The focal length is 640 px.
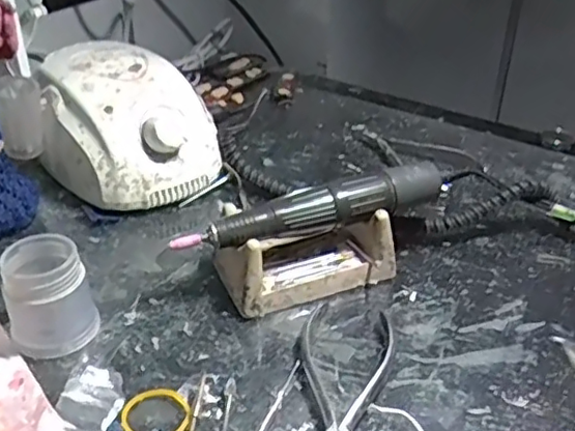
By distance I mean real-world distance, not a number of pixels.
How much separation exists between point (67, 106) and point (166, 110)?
0.07 meters

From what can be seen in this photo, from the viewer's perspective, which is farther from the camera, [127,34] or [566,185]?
[127,34]

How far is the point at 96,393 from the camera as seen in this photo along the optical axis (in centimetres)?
30.0

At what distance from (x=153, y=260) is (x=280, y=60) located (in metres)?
0.38

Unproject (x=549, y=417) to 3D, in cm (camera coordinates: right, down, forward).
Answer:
(12.6, 9.7, 30.3)

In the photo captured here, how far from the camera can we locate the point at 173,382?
32.2 centimetres

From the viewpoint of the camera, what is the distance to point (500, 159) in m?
0.52

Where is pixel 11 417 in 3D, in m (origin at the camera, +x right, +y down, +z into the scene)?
(-0.127, 0.093, 0.298)

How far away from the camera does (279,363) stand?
1.086 ft

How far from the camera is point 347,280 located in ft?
1.24

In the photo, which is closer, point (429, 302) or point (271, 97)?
point (429, 302)

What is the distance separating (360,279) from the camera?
381 mm

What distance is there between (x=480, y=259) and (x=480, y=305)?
4.7 centimetres

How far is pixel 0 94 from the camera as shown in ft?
1.42

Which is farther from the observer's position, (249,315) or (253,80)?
(253,80)

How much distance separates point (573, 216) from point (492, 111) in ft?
2.30

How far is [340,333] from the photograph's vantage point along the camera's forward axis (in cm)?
35.1

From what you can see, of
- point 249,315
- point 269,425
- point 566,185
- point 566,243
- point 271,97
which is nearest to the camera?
point 269,425

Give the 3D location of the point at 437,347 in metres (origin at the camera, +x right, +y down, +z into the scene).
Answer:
(0.081, 0.072, 0.343)

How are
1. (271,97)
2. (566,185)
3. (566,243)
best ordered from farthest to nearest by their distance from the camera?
(271,97), (566,185), (566,243)

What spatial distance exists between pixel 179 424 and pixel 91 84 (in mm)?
249

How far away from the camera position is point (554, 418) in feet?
0.99

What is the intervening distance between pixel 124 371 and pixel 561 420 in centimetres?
21.6
